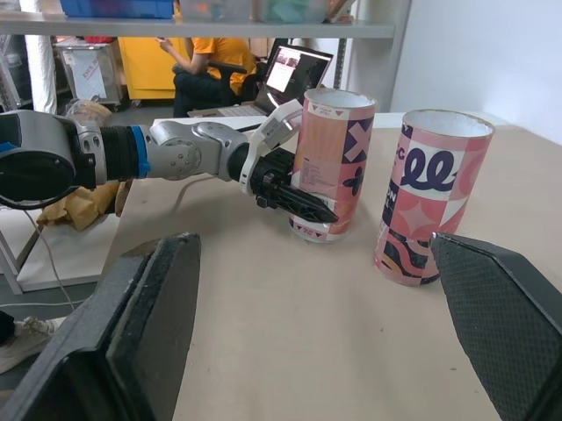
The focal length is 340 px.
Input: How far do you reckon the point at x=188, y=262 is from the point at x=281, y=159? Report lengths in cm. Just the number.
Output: 28.5
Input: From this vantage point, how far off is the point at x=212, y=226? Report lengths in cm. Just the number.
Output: 35.0
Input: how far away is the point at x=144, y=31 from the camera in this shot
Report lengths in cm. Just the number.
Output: 86.8
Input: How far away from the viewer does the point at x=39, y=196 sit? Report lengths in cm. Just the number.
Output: 30.1
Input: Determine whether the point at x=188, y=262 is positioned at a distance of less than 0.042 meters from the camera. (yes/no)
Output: No.
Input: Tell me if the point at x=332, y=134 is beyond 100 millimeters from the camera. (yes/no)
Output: Yes.
